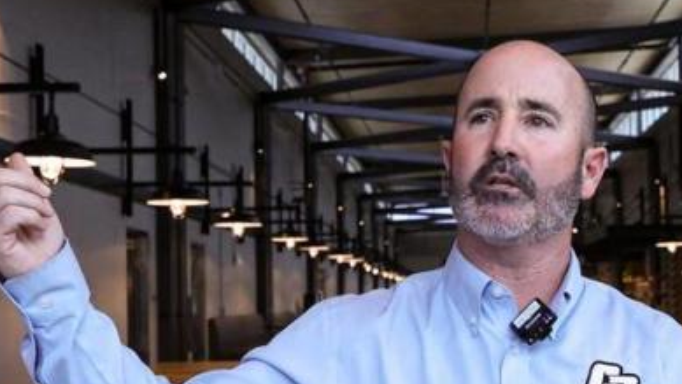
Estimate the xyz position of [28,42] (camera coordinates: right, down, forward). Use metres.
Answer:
(-2.64, -1.27, 11.36)

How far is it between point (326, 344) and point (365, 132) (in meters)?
35.8

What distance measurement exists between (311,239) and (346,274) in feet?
66.7

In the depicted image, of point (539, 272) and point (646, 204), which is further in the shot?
point (646, 204)

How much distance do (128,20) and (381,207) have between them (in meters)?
33.7

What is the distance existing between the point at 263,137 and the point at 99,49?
9.48 meters

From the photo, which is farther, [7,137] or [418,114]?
[418,114]

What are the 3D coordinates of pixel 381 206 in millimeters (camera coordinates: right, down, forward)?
(1558, 535, 48358)

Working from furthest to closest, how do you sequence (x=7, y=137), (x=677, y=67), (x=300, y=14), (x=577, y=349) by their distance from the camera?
(x=677, y=67) > (x=300, y=14) > (x=7, y=137) > (x=577, y=349)

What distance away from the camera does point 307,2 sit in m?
20.2

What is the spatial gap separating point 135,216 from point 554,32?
9824 mm

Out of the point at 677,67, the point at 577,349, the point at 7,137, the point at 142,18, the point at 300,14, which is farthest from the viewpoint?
the point at 677,67

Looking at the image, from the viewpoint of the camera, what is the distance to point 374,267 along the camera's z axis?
41104 millimetres

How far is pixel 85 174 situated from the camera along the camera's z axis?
12.5 m

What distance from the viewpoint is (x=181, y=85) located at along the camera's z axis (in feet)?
54.7

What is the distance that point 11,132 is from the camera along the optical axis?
10867 mm

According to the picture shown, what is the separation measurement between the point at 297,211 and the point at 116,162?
7062 millimetres

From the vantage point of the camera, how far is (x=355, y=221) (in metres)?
43.9

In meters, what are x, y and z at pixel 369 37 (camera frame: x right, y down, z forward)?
(0.42, -2.24, 18.61)

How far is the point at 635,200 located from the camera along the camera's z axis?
34455mm

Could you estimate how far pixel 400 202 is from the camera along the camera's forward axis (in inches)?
1904

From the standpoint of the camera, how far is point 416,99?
2678cm
